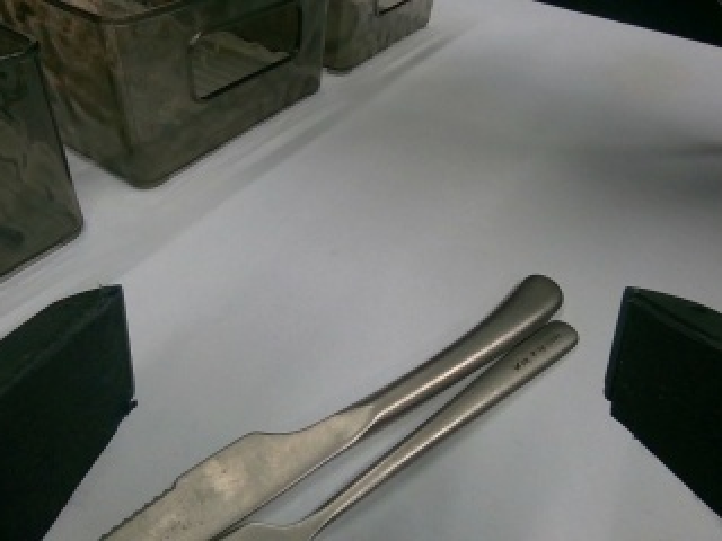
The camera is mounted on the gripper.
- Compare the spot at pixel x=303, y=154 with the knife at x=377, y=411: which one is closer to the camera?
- The knife at x=377, y=411, by the look of it.
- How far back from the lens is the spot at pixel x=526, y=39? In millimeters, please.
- Estimated at 426 millimeters.
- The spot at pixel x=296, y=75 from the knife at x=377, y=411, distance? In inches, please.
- Straight line: 8.2 inches.
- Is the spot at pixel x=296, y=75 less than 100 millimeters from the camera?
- No
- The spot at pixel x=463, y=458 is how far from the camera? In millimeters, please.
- Around 157 millimeters.
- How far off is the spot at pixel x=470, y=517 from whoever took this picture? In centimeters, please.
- The spot at pixel x=470, y=517 sits about 14.4 centimeters away.
